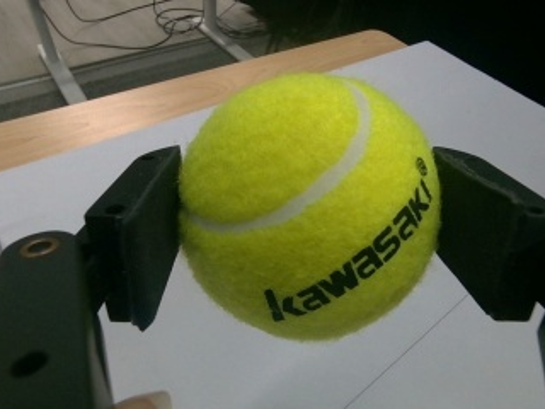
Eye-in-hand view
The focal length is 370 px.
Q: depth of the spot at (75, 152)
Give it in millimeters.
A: 339 millimetres
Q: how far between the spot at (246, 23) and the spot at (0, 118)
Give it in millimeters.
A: 1343 millimetres
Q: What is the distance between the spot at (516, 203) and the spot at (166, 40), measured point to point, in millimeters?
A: 2123 millimetres
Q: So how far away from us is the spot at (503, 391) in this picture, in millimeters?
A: 234 millimetres
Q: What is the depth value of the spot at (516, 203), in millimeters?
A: 77 millimetres
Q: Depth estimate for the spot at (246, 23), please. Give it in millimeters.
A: 2125 millimetres
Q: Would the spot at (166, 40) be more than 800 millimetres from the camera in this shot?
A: yes
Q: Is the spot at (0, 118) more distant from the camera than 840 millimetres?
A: yes
